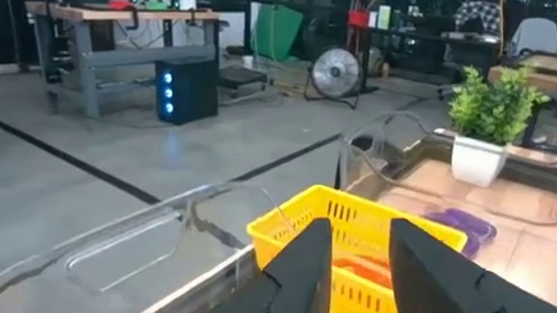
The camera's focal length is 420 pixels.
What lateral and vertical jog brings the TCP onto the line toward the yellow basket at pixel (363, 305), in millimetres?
right 17 mm and down 138 mm
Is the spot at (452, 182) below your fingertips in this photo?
no
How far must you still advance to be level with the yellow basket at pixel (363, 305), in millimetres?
about 148 mm
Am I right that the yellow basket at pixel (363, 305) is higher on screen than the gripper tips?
no
